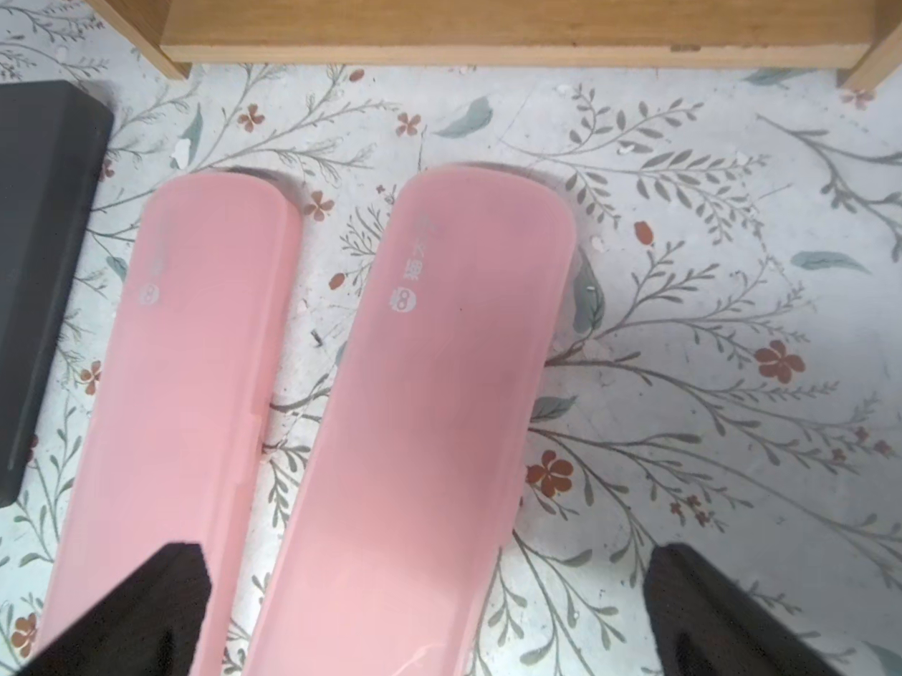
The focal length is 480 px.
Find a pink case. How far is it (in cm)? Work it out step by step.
Position in the image: (180, 414)
Edges: (87, 433), (257, 465)
Apparent span = sqrt((257 - 87)**2 + (465 - 433)**2) = 173 px
Physical span ~ 7.8 cm
Depth = focal length * physical span / apparent span = 480 * 7.8 / 173 = 21.6 cm
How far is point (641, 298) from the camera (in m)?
0.190
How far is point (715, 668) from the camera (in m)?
0.081
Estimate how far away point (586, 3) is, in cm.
20.1
